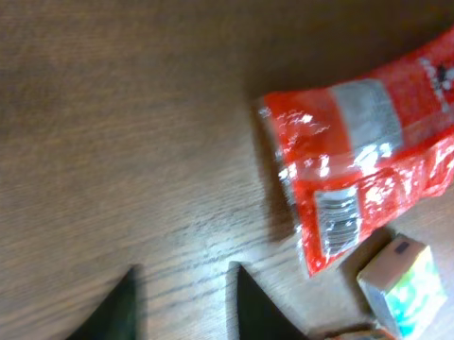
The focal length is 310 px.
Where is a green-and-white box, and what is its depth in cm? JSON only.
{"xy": [399, 279], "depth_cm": 21.7}
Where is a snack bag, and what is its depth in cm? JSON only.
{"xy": [365, 132], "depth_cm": 15.6}
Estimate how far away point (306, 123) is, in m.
0.152
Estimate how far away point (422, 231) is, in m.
0.262
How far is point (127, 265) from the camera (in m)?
0.156
